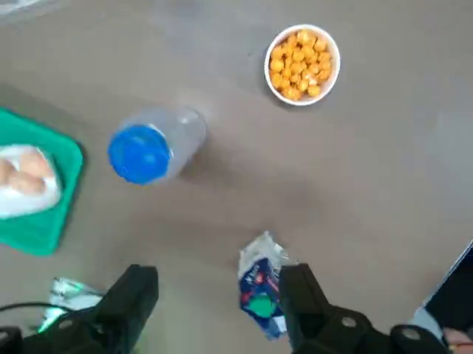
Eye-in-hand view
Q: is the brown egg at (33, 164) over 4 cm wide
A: yes
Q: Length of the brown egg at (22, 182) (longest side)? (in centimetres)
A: approx. 6.6 cm
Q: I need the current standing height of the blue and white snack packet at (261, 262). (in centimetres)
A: approx. 19.1 cm
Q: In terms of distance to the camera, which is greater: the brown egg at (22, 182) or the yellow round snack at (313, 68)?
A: the brown egg
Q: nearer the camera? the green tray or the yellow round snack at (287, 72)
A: the yellow round snack
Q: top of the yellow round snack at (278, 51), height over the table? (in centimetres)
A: approx. 6.2 cm
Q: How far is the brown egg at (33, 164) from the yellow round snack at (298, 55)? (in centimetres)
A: approx. 51.1 cm
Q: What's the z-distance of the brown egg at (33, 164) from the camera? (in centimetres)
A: approx. 53.0 cm
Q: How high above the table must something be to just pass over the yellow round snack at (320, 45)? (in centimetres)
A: approx. 5.6 cm
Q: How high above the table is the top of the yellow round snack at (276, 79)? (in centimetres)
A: approx. 6.3 cm
